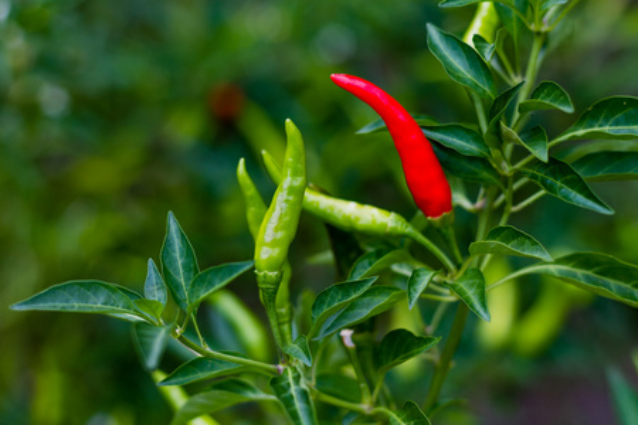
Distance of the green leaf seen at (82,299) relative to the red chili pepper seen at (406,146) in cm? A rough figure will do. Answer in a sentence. The straight-line distance between the red chili pepper seen at (406,146) and the green leaf seen at (82,299) is 10 centimetres.
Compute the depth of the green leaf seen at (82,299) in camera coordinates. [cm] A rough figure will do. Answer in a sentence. In this image, the depth of the green leaf seen at (82,299) is roughly 32 centimetres.
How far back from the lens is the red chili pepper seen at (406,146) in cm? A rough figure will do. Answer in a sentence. From the lens, the red chili pepper seen at (406,146) is about 34 centimetres away.
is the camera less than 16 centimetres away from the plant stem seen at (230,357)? no
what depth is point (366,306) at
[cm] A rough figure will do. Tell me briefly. From the lens, point (366,306) is about 33 centimetres away.
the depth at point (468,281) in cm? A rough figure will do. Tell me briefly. The depth at point (468,281) is 33 centimetres.
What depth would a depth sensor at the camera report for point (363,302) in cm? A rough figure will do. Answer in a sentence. From where the picture was taken, point (363,302) is about 33 centimetres away.
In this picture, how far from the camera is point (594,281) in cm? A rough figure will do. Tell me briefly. The z-distance from the camera to point (594,281) is 34 centimetres.
